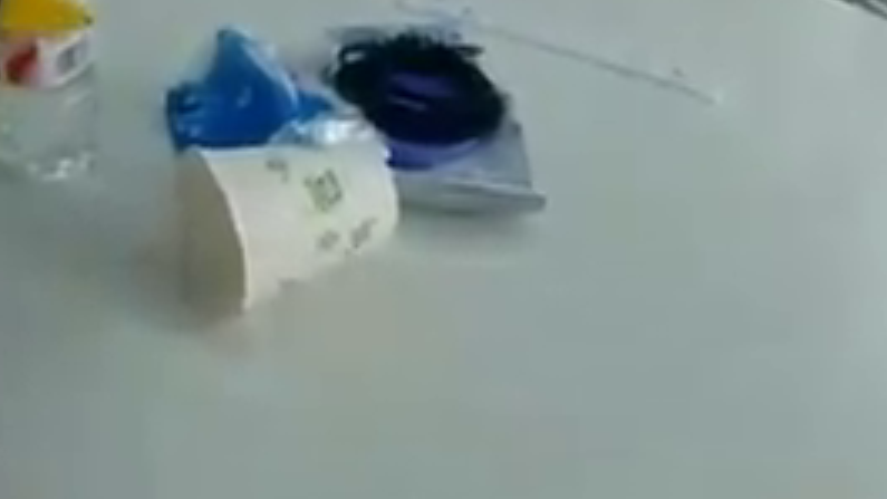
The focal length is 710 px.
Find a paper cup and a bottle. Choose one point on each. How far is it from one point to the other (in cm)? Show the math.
Paper cup: pixel (279, 212), depth: about 28.8 cm
Bottle: pixel (41, 75), depth: about 32.3 cm
Gap in the image plane: about 14.8 cm
Depth gap = 32.3 - 28.8 = 3.5 cm
Straight-line distance = sqrt(gap in the image plane^2 + depth gap^2) = sqrt(14.8^2 + 3.5^2) = 15.2 cm
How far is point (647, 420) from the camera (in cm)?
27.6
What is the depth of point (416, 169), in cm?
39.7
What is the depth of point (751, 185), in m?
0.431
